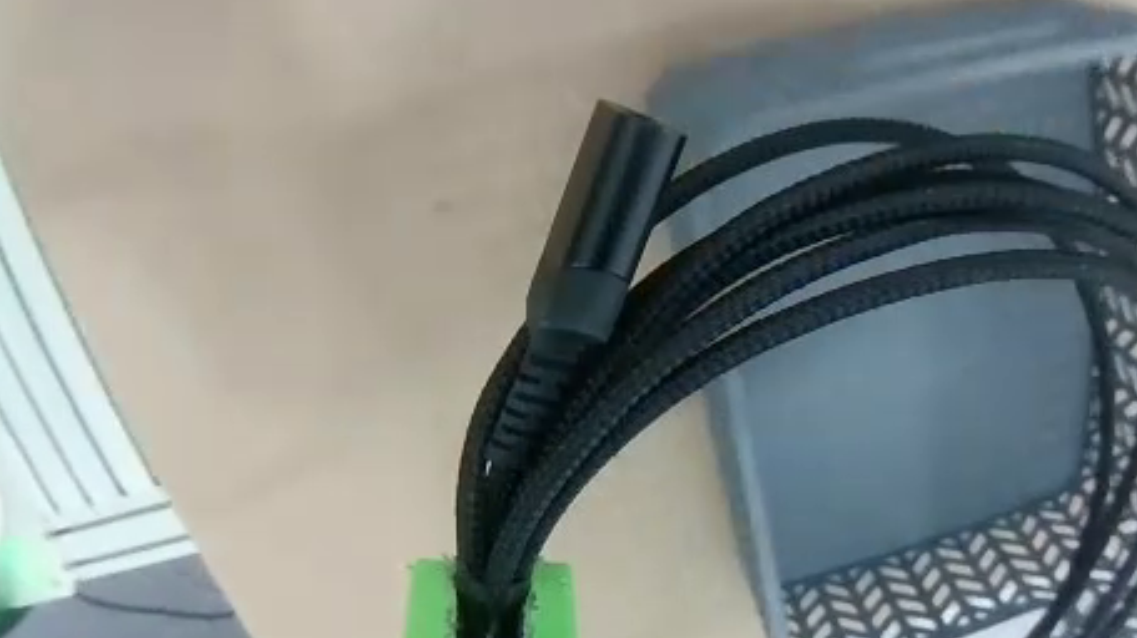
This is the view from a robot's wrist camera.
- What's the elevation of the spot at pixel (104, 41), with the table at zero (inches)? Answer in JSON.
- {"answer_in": 0.0}
